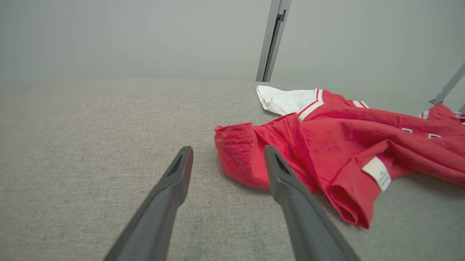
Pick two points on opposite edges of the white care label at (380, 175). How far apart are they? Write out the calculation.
Actual size: about 3.1 cm
Edges: (369, 162), (389, 184)
Apparent size = sqrt((389 - 369)^2 + (184 - 162)^2) = 30 px
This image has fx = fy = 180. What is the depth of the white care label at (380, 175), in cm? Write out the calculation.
Depth = focal length * actual size / apparent size = 180 * 3.1 / 30 = 18.6 cm
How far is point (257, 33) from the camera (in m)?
0.596
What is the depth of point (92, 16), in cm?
48.5
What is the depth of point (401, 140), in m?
0.191
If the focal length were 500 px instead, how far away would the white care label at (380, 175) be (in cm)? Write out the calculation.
Depth = focal length * actual size / apparent size = 500 * 3.1 / 30 = 51.7 cm
